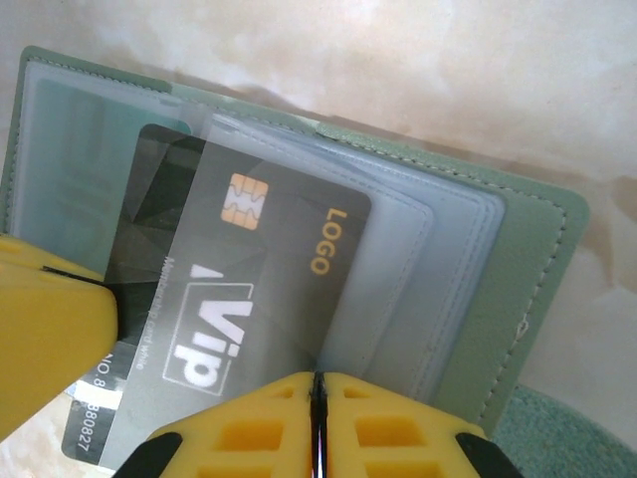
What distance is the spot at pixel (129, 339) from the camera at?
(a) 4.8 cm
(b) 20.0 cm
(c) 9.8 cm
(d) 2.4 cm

c

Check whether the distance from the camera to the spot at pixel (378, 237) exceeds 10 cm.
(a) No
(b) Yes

a

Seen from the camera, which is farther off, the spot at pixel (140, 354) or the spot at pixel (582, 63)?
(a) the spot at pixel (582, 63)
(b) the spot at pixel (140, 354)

b

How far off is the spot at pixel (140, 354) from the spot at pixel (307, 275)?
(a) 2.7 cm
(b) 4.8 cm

b

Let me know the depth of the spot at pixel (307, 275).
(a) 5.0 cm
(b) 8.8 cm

b

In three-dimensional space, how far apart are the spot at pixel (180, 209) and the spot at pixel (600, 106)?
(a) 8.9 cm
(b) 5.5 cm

a

